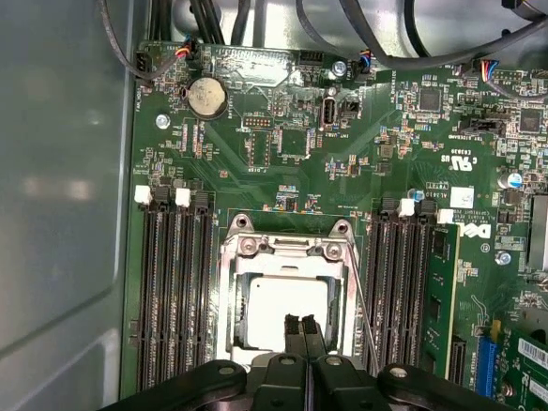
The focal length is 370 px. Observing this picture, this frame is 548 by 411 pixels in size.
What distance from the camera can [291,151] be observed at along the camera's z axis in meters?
0.208

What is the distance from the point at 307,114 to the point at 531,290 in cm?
16.5

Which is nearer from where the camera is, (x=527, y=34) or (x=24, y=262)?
(x=24, y=262)

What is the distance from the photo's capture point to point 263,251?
0.206 m

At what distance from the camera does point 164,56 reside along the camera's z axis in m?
0.206

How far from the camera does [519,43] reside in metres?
0.216

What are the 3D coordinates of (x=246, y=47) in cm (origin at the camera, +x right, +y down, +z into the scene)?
(-1.5, -8.8, 20.6)

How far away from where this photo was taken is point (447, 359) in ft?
0.586

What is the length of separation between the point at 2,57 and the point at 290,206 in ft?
0.458

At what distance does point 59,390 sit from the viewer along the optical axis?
0.160m

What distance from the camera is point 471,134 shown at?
0.682 feet

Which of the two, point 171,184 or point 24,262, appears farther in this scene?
point 171,184

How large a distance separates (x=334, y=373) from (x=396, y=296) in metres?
0.115

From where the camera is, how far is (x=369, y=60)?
0.187 m

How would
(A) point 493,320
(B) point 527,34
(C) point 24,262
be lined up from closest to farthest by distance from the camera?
1. (C) point 24,262
2. (B) point 527,34
3. (A) point 493,320

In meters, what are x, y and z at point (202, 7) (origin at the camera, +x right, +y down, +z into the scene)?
(-0.041, -0.114, 0.214)

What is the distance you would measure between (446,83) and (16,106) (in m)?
0.203

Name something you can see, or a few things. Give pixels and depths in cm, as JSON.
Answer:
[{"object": "cpu", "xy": [275, 303], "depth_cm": 20.2}]
